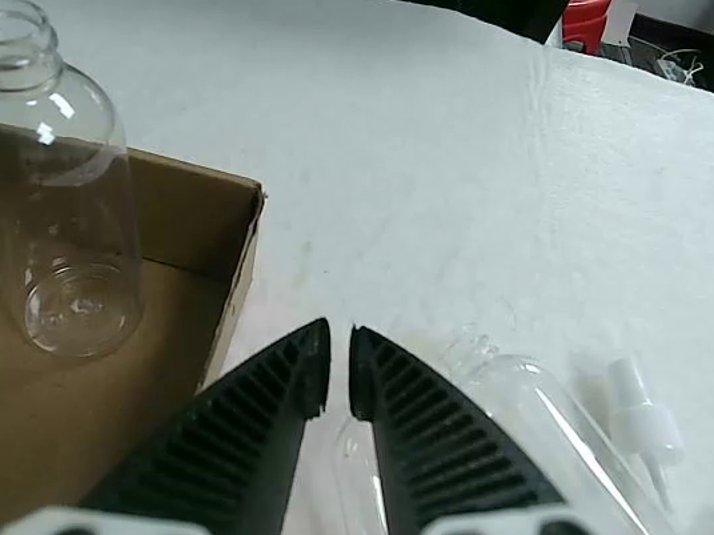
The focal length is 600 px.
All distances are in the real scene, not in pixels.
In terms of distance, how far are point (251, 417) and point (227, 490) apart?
20mm

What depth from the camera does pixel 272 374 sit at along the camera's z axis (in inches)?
4.77

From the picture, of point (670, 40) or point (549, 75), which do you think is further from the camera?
point (670, 40)

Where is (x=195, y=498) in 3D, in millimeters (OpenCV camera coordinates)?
(-23, 33, 86)

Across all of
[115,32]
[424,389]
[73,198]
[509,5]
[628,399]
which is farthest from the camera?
[509,5]

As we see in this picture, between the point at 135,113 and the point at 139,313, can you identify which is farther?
the point at 135,113

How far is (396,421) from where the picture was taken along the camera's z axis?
106 mm

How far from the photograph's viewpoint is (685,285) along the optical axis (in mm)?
304

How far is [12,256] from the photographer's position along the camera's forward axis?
172mm

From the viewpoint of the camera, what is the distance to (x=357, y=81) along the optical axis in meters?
0.368

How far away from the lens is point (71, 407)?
20.1 cm

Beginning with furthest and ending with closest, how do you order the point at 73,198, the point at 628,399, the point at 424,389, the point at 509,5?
the point at 509,5 > the point at 628,399 > the point at 73,198 > the point at 424,389

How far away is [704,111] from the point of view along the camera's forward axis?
0.421 metres

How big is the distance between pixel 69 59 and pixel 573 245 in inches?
11.13

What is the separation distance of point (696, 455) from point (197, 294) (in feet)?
0.683

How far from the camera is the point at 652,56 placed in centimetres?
150.3

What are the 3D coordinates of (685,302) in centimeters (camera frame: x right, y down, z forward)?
(16.2, 1.7, 29.5)

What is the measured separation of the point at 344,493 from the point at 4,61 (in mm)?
156

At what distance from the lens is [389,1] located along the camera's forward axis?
0.437 m

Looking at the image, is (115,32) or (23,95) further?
(115,32)

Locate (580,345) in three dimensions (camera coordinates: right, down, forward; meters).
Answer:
(0.099, 0.034, 0.264)

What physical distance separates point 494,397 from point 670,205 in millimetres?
190

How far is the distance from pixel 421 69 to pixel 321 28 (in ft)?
0.236
